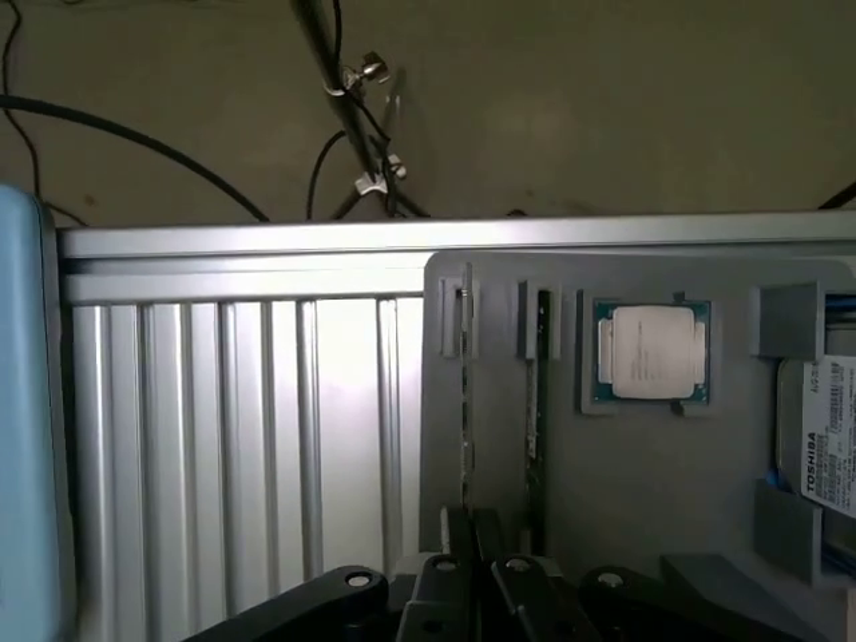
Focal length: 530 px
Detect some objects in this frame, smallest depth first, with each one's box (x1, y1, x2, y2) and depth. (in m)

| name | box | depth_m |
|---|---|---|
| light blue plastic case | [0, 186, 75, 642] | 0.223 |
| gray plastic tray | [420, 253, 853, 638] | 0.250 |

